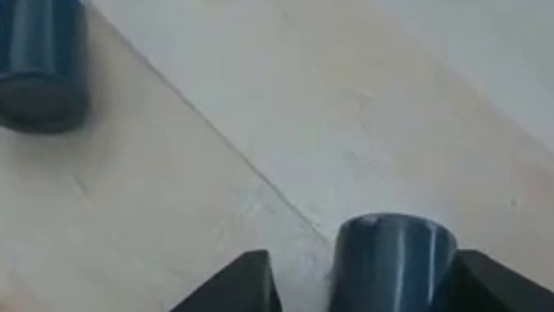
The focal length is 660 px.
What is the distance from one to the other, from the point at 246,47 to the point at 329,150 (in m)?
0.028

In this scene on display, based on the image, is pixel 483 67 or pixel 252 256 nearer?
pixel 252 256

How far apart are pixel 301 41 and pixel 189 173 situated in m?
0.036

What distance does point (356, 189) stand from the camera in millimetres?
117

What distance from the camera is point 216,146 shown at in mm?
122

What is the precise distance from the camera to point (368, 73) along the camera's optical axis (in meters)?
0.129

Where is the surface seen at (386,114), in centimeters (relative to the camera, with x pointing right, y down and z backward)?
(2.1, -0.8, -12.4)

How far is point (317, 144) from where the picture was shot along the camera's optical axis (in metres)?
0.122

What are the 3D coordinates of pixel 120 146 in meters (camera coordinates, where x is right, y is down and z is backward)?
(-0.029, -0.002, -0.122)

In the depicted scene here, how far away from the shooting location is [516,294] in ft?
0.283

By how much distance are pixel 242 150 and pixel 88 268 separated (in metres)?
0.034

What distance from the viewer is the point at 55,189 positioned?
0.389 ft

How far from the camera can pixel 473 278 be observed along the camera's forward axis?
3.68 inches

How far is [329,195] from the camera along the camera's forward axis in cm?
11.7

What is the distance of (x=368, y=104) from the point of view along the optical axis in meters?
0.125

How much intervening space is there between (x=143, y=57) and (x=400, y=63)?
51 millimetres

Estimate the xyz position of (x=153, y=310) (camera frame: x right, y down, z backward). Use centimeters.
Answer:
(-2.0, 2.5, -10.8)

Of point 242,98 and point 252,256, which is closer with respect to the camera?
point 252,256

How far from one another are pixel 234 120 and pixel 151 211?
23 millimetres

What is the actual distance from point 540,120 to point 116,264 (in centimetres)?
8.1
